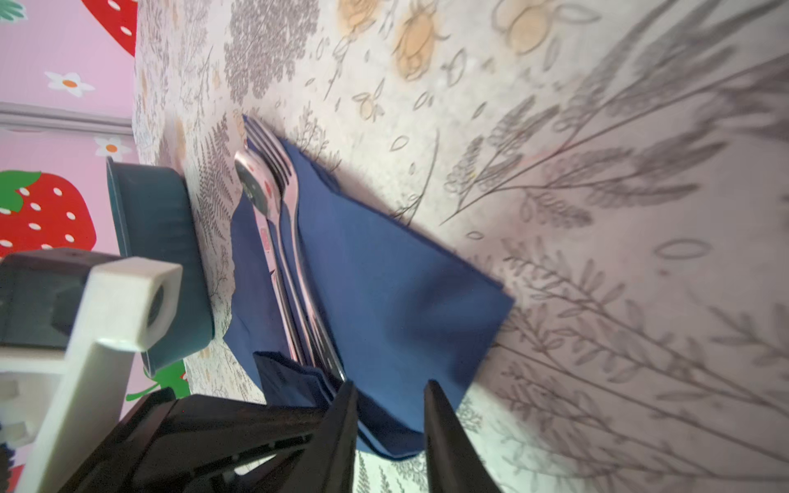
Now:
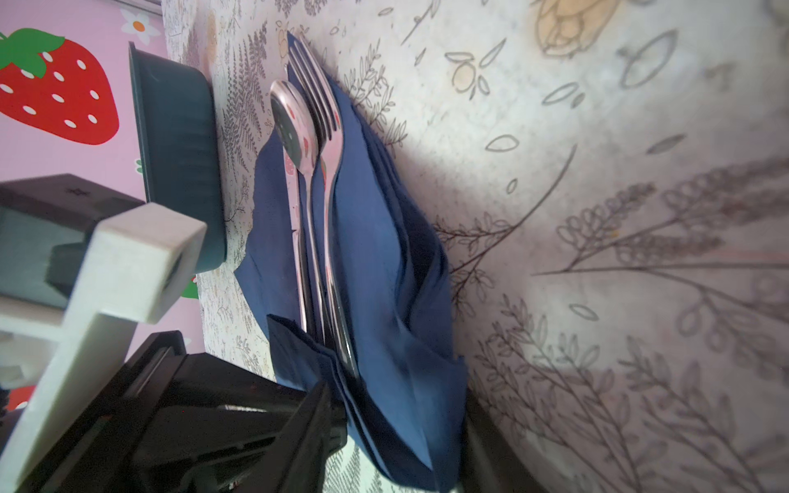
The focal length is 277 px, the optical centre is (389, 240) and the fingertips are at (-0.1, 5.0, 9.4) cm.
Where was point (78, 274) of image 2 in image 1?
[77, 311]
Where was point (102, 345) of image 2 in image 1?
[100, 378]
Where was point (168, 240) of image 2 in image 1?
[149, 272]
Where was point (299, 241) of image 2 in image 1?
[277, 280]
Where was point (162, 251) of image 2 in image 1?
[145, 279]
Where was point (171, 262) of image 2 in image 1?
[153, 290]
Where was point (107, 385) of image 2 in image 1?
[105, 438]
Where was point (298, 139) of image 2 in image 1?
[261, 187]
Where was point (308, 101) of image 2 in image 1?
[266, 159]
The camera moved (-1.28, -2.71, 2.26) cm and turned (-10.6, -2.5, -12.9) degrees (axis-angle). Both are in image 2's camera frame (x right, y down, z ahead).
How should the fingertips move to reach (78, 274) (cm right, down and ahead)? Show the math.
Match in image 1: (77, 311)
Lens distortion: small
Without the rotation = (77, 311) rotated by (10.6, 2.5, 12.9) degrees = (103, 191)
Parallax in y = 191 - 274 = -83 px
Pixels from centre = 191 - 240 = -49 px
Depth = (focal length · move down - pixels from centre · move ahead) / parallax = (277 · (-2.71) - (-49) · 2.26) / (-83) = (-750.67 - (-110.74)) / (-83) = -639.93 / (-83) = 7.7 cm
Right of the camera = (x - centre x) · depth / focal length = (78 - 389) · 7.7 / 277 = -8.6 cm
Down from the camera = (y - centre y) · depth / focal length = (274 - 240) · 7.7 / 277 = 0.9 cm
From the fingertips = (right, down, depth) - fingertips = (-8.6, 0.9, 7.7) - (-0.1, 5.0, 9.4) = (-8.5, -4.1, -1.7) cm
Between the fingers? no
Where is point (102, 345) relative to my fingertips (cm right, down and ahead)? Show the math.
Match in image 1: (100, 378)
Lens distortion: small
Without the rotation = (100, 378) rotated by (10.6, 2.5, 12.9) degrees = (121, 256)
Parallax in y = 256 - 345 = -89 px
Pixels from centre = 256 - 240 = 16 px
Depth = (focal length · move down - pixels from centre · move ahead) / parallax = (277 · (-2.71) - 16 · 2.26) / (-89) = (-750.67 - 36.16) / (-89) = -786.83 / (-89) = 8.8 cm
Right of the camera ≈ -9.2 cm
Down from the camera ≈ 3.2 cm
From the fingertips = (right, down, depth) - fingertips = (-9.2, 3.2, 8.8) - (-0.1, 5.0, 9.4) = (-9.1, -1.8, -0.6) cm
Between the fingers? no
